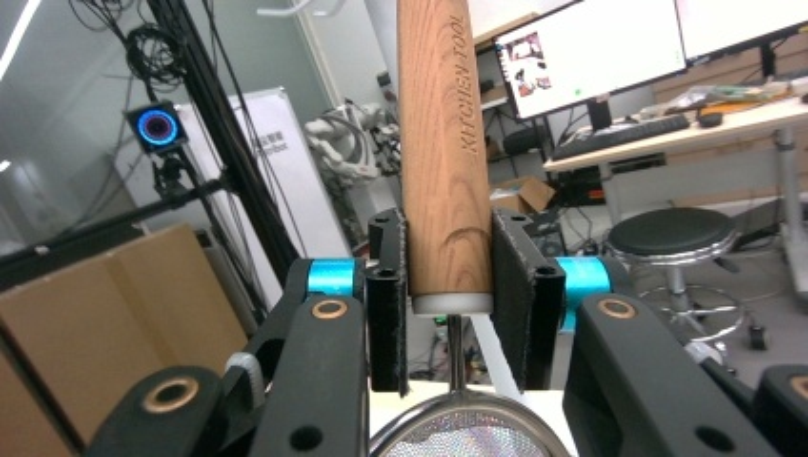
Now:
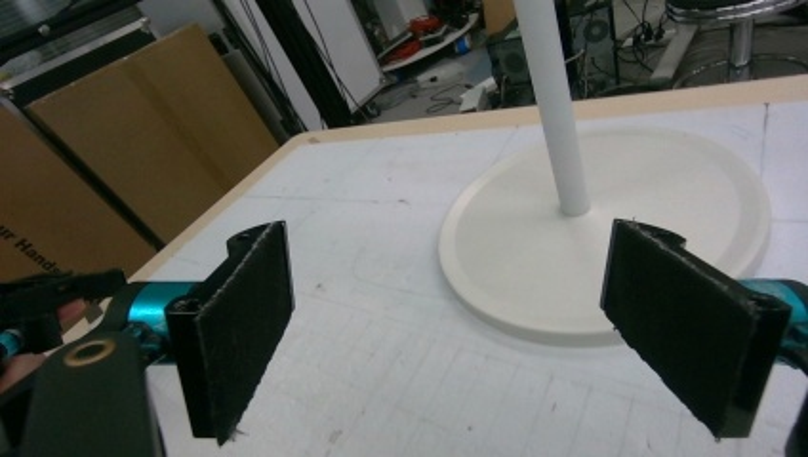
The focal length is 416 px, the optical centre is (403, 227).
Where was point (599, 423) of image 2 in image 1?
out of view
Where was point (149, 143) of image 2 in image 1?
[110, 337]
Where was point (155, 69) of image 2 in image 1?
[136, 263]
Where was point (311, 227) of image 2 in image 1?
out of view
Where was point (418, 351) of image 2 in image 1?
out of view
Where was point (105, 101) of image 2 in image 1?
[76, 295]
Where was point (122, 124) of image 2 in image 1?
[87, 318]
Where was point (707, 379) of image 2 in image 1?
on the gripper
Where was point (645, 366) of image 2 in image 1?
out of view
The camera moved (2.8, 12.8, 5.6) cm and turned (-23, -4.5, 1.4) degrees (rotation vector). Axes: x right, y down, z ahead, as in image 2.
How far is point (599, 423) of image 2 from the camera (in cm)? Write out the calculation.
Same point in image 1: out of view, so can't triangulate
Estimated depth ≈ 19.2 cm
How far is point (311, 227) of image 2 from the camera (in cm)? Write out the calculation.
Same point in image 1: out of view, so can't triangulate
Estimated depth ≈ 45.8 cm
